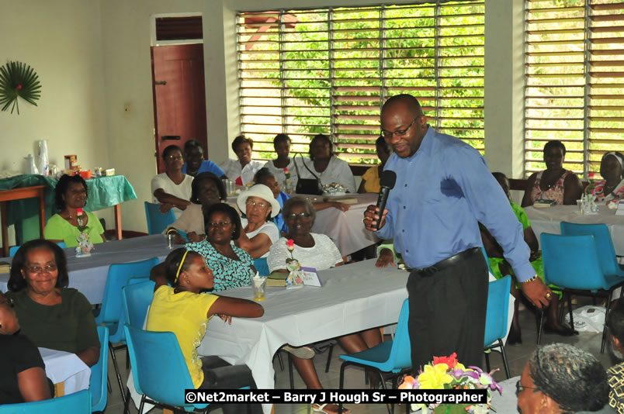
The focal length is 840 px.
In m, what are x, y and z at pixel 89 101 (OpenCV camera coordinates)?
(-3.13, -1.48, 11.77)

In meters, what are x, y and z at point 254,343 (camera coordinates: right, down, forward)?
(-0.29, 0.70, 4.29)

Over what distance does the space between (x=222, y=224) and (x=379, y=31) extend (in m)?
5.24

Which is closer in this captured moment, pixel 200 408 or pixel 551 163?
pixel 200 408

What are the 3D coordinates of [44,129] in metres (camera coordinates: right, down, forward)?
(-3.53, -1.02, 11.05)

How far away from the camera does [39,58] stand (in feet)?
36.1

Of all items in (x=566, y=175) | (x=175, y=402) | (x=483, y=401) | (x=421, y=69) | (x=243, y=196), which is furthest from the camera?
(x=421, y=69)

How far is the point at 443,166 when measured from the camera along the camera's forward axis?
149 inches

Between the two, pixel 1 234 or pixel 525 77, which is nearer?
pixel 525 77

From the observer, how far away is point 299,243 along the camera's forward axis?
5.68m

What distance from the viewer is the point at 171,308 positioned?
411 centimetres

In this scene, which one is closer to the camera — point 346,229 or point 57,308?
point 57,308

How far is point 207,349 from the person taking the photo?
4.50m

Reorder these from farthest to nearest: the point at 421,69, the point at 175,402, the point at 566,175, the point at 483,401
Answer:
the point at 421,69, the point at 566,175, the point at 175,402, the point at 483,401

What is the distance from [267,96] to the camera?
11039 millimetres

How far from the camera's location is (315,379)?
4.87 metres

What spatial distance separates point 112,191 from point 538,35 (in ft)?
17.9

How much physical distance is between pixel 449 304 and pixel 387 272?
1596mm

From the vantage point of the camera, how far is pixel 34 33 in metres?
10.9

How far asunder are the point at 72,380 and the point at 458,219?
75.2 inches

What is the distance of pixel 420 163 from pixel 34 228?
7.45 metres

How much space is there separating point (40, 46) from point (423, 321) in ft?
28.3

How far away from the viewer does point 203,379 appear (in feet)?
13.7
